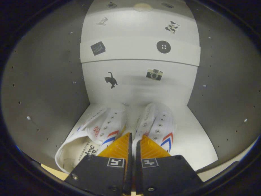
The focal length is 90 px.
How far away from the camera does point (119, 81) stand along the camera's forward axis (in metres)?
0.255

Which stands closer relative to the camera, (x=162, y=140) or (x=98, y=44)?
(x=162, y=140)

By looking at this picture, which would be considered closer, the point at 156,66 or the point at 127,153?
the point at 127,153

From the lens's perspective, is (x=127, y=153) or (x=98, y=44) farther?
(x=98, y=44)

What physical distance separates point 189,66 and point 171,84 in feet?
0.286

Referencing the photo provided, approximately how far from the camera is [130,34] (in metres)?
0.184

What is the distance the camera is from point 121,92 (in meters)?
0.275

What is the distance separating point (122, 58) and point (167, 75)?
0.438ft

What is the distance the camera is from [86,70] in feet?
0.794

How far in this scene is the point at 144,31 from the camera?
0.583 ft

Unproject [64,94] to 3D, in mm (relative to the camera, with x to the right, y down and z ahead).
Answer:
(-152, -11, 172)

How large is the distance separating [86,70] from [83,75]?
0.86 inches

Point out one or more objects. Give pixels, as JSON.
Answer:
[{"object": "shoe cabinet", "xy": [43, 88]}]

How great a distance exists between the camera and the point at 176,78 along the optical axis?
238mm

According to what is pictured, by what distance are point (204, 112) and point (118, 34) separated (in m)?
0.327

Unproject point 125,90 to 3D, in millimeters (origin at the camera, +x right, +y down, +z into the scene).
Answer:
(-15, -26, 269)

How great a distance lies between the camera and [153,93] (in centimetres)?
26.9

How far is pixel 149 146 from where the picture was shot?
0.101m
